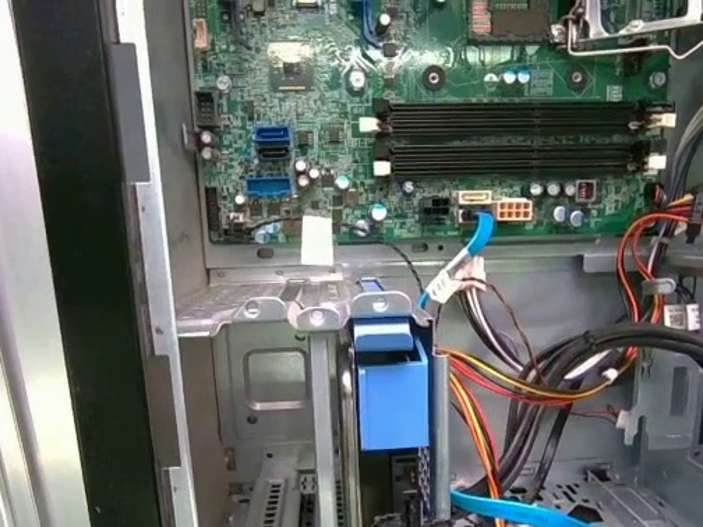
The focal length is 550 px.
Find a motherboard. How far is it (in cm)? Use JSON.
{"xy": [392, 119], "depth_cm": 27.8}
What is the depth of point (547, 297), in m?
0.323
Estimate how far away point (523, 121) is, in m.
0.286
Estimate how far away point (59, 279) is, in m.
0.135
